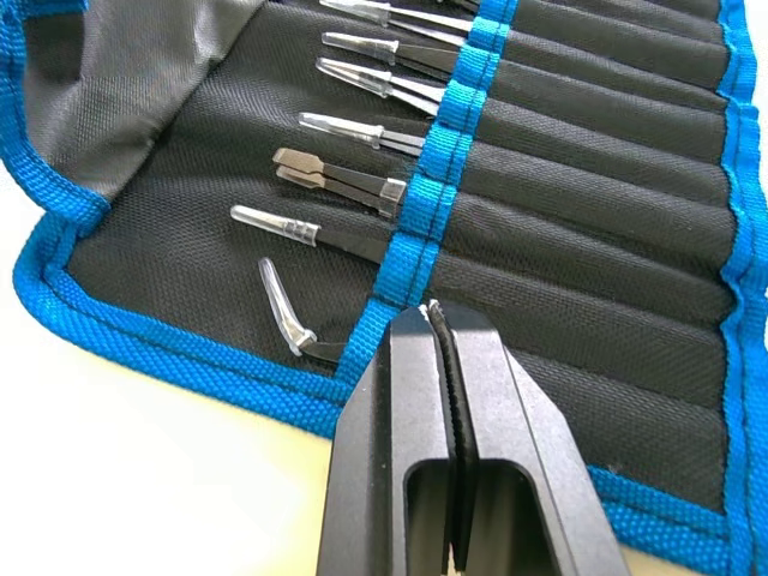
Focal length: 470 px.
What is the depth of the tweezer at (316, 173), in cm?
12.2
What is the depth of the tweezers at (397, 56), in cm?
14.7
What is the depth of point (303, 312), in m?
0.110
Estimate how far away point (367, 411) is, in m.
0.066
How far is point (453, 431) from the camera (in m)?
0.060
